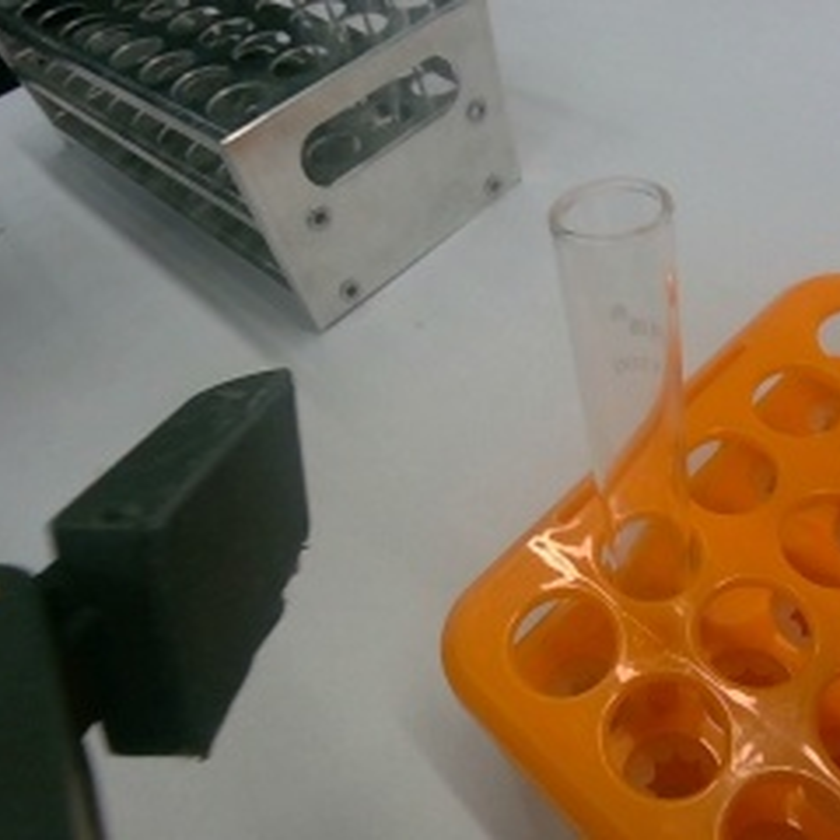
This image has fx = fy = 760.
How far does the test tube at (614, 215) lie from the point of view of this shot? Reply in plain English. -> Approximately 9.5 centimetres.
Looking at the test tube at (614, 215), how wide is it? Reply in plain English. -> Close to 1.4 centimetres.
